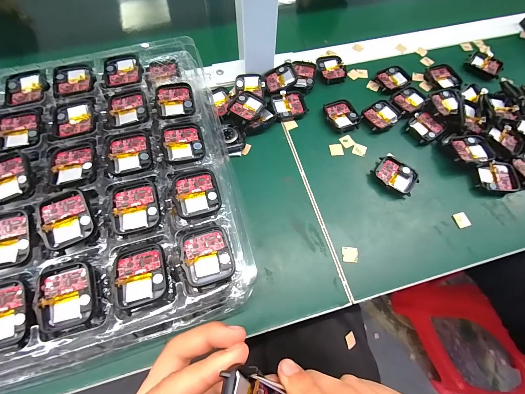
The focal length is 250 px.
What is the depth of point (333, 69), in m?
0.348
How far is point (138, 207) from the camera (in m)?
0.207
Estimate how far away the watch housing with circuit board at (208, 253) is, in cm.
19.9
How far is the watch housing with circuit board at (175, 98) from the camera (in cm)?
26.1
